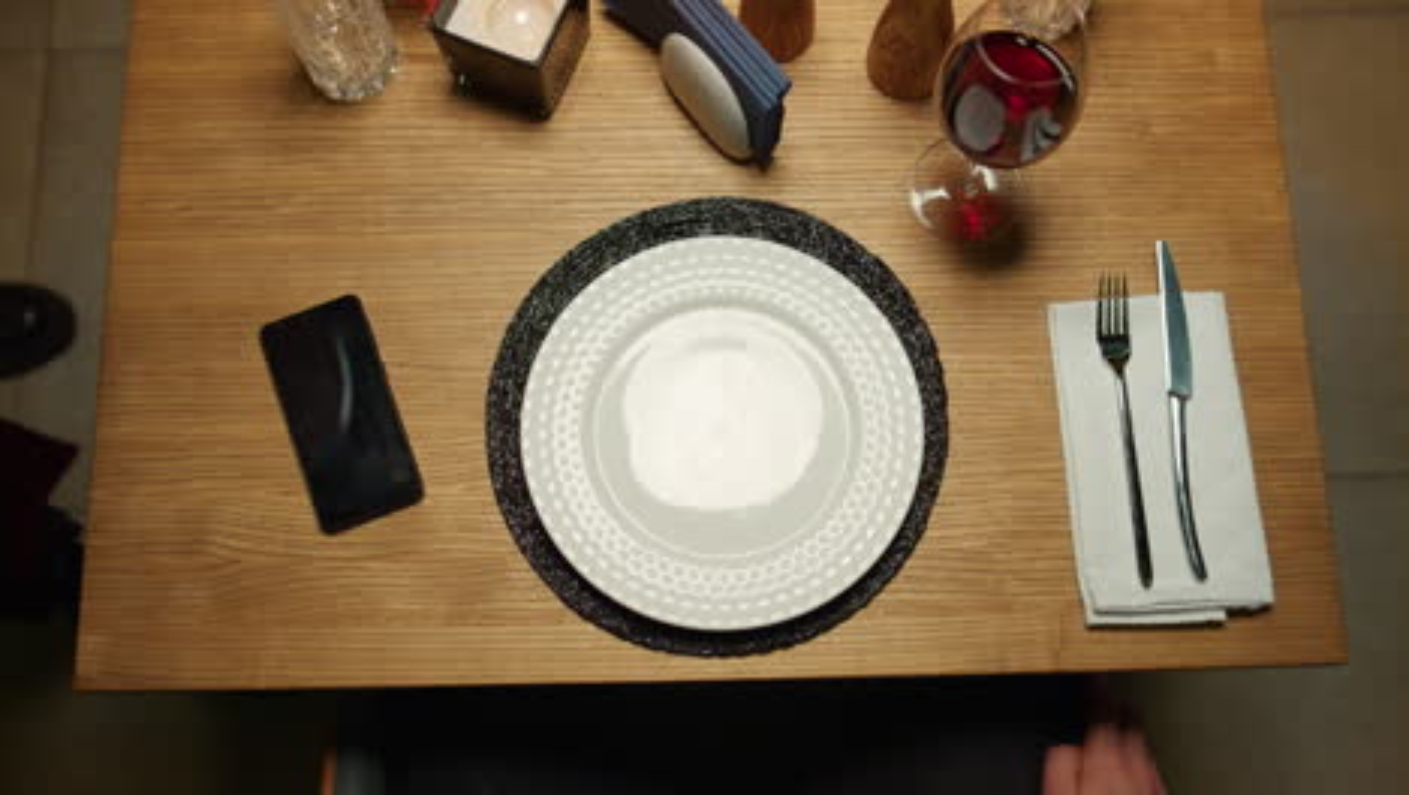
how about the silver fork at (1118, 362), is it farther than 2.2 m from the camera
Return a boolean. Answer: false
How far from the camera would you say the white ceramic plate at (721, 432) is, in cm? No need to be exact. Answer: about 101 cm
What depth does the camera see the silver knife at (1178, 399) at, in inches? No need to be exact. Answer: about 39 in
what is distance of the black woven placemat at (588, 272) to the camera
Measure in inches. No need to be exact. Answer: about 41 in
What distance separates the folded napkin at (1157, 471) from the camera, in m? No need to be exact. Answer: about 1.00 m
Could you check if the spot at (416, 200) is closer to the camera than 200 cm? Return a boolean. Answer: true
